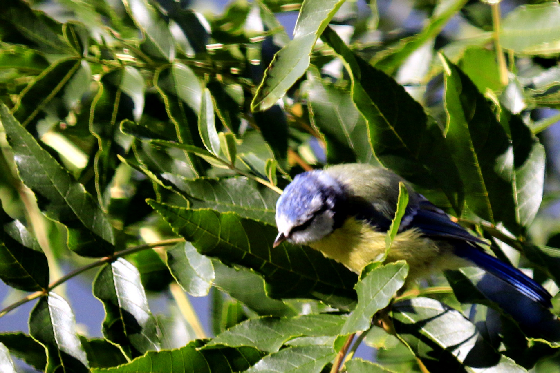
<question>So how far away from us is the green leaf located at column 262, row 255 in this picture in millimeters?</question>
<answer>Roughly 297 mm</answer>
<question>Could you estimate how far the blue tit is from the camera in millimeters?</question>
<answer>Roughly 387 mm</answer>
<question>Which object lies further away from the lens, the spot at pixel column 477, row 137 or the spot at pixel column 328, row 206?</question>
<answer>The spot at pixel column 328, row 206</answer>
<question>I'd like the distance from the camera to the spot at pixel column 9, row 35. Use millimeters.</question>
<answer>Roughly 337 mm</answer>
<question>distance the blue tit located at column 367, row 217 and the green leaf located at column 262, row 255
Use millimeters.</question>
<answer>Roughly 97 mm</answer>
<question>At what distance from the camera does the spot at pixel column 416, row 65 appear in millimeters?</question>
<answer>Roughly 397 mm</answer>
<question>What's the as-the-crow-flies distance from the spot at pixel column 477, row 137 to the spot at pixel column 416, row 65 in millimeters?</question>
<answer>Roughly 103 mm</answer>
